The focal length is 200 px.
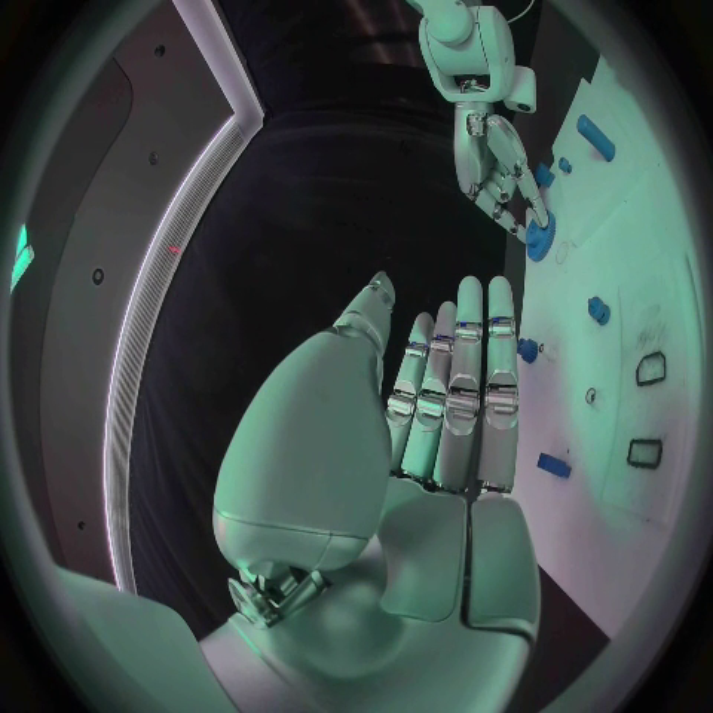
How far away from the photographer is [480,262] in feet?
1.781

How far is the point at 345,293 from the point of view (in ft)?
1.994

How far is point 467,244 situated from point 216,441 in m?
1.007

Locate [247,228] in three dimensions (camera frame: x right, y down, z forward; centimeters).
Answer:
(-51.5, -47.9, 76.8)

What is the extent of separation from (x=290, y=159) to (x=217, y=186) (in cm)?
57.1

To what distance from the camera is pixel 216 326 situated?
2.239ft

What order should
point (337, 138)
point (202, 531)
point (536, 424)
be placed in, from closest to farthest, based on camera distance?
point (536, 424) → point (202, 531) → point (337, 138)

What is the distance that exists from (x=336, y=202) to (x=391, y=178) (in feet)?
0.760

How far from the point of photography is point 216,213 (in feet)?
2.843

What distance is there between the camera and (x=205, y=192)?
87.4 centimetres

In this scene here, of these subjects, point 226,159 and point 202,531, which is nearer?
point 202,531

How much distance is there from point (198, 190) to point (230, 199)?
0.283 metres

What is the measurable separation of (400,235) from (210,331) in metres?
0.780

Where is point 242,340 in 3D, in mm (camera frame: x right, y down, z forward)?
(-413, -50, 644)

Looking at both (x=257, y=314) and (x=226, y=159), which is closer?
(x=257, y=314)

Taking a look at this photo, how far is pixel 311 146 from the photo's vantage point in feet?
2.707

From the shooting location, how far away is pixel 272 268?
0.684m

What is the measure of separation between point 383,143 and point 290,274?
2.190ft

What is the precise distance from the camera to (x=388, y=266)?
1.969ft

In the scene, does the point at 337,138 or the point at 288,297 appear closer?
the point at 288,297

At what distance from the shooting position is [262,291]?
670mm

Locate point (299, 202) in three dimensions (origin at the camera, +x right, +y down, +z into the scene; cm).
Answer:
(-25.5, -52.6, 73.5)

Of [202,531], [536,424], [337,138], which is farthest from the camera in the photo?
[337,138]
